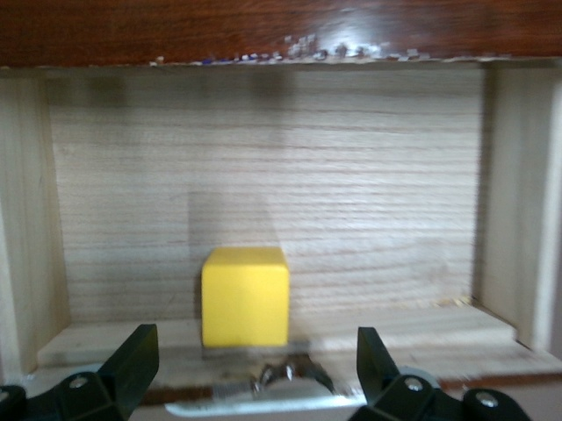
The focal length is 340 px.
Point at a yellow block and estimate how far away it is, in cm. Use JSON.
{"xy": [244, 288], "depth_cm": 19.4}
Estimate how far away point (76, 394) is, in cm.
10.0
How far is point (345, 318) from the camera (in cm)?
24.3
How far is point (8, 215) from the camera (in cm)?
18.1
